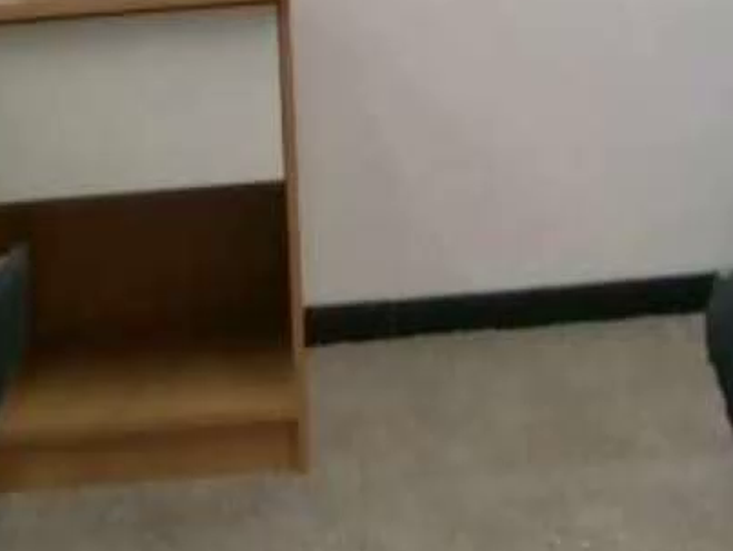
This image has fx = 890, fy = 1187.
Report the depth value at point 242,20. About 37.3 inches.
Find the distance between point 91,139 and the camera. About 37.3 inches.
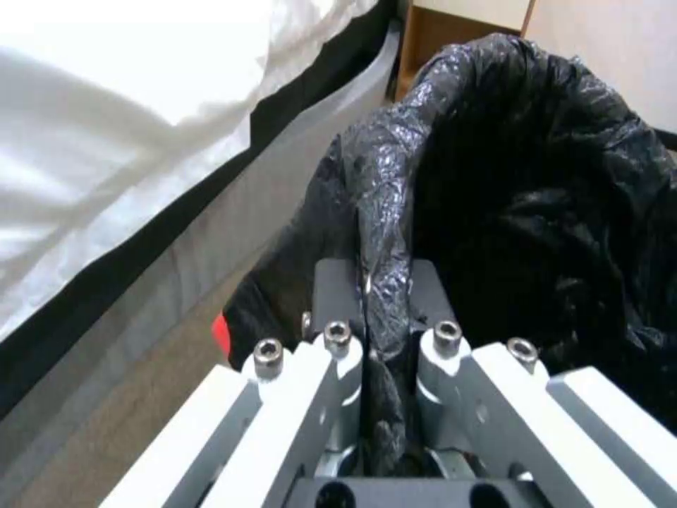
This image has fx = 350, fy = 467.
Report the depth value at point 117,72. About 10.1 inches.
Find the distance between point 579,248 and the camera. About 7.7 inches.
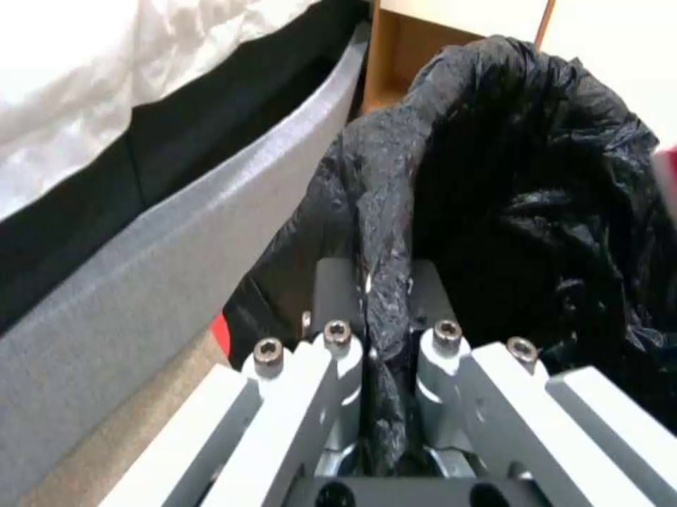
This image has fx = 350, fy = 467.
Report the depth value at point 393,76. About 45.8 inches.
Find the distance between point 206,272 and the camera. About 20.1 inches.
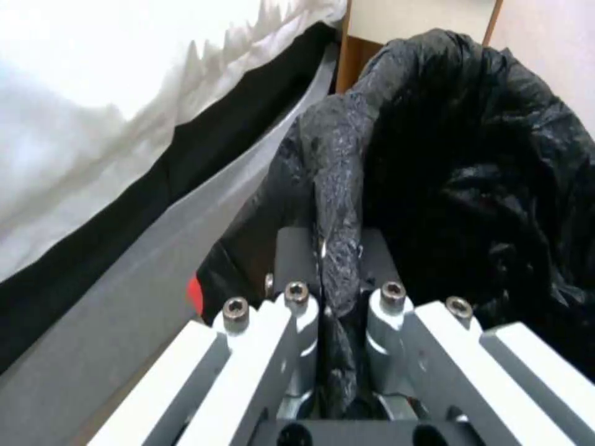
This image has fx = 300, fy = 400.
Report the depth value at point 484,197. About 7.9 inches.
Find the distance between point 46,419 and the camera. About 14.8 inches.
